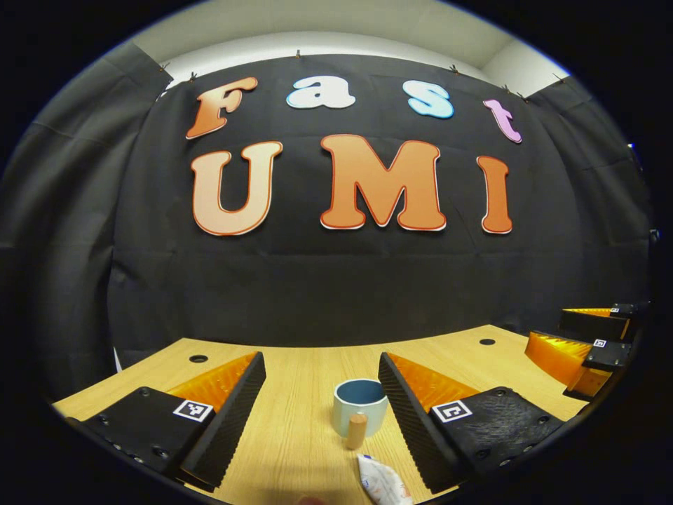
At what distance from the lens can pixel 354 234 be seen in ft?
2.194

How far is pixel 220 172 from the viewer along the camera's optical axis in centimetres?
64.3

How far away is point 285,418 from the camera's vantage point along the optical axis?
308mm

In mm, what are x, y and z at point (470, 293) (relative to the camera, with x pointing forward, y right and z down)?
(686, 479, 161)

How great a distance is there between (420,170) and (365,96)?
418 mm

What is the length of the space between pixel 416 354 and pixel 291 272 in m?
0.482

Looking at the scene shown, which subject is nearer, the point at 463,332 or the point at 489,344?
the point at 489,344

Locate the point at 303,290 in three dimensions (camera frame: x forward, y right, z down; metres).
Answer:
(0.658, -0.099, 0.128)

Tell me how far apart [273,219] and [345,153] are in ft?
1.102

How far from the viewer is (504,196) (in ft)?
2.156

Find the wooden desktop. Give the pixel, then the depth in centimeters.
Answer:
[304,421], 30.4 centimeters

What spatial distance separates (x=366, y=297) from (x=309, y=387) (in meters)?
0.343

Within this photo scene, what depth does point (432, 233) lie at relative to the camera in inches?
26.60

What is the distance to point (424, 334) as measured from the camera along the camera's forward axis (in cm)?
68.2

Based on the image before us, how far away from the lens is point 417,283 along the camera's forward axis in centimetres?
67.4

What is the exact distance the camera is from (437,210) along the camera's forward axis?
0.668 metres
